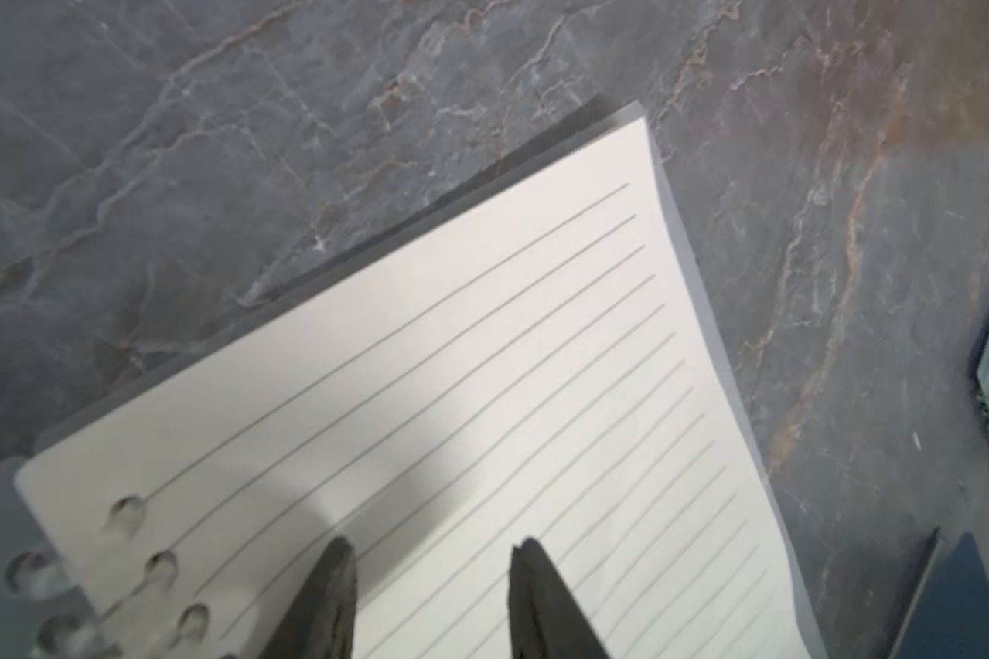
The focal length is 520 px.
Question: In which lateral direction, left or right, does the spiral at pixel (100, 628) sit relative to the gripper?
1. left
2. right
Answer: 1

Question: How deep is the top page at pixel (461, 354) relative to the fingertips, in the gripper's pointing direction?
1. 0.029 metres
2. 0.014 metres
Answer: 1

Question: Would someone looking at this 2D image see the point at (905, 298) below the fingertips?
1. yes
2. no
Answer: 2

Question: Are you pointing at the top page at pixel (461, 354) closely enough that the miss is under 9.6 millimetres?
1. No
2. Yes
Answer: 1

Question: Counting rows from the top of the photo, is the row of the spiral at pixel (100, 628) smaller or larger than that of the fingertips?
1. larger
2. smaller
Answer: 1

